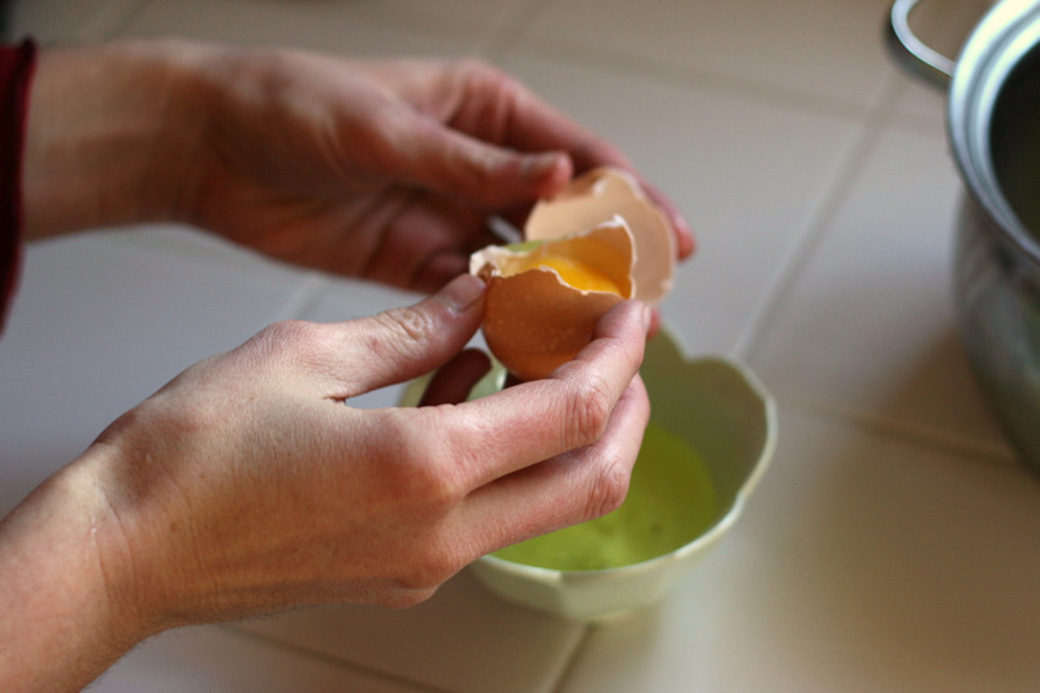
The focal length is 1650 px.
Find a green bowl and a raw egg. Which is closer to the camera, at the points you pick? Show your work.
Green bowl: pixel (723, 451), depth ~ 51.7 cm
Raw egg: pixel (573, 269), depth ~ 46.2 cm
Depths: 46.2 < 51.7
Closer: raw egg
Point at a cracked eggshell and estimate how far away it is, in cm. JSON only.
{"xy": [547, 299], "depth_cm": 43.9}
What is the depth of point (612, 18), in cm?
74.2
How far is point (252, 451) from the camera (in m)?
0.401
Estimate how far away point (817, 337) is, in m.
0.593
